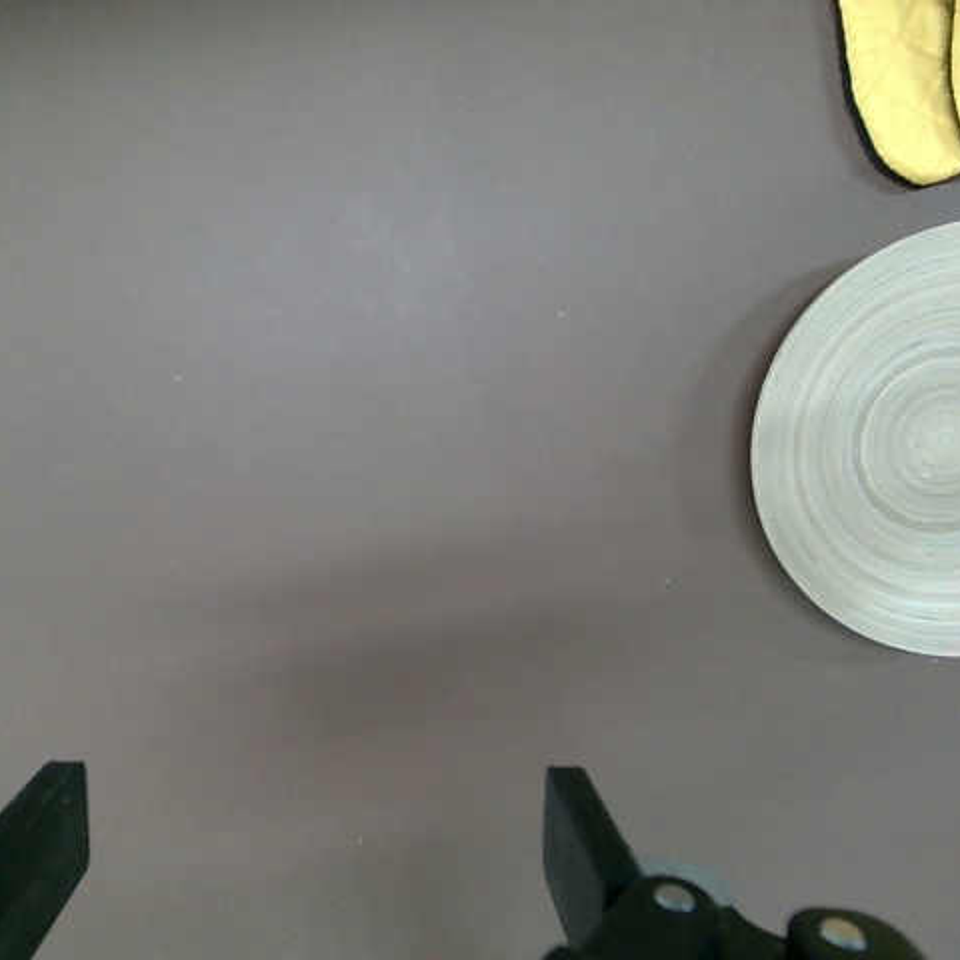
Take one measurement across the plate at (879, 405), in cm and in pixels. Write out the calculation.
Physical span ~ 27.0 cm
Edge pixels: (876, 255), (876, 639)
Apparent span = 639 - 255 = 384 px
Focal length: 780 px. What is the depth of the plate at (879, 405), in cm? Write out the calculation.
Depth = focal length * physical span / apparent span = 780 * 27.0 / 384 = 54.8 cm
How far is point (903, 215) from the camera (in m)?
0.536
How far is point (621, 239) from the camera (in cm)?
54.5
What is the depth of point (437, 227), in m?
0.548
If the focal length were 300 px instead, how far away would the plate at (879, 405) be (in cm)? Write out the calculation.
Depth = focal length * physical span / apparent span = 300 * 27.0 / 384 = 21.1 cm
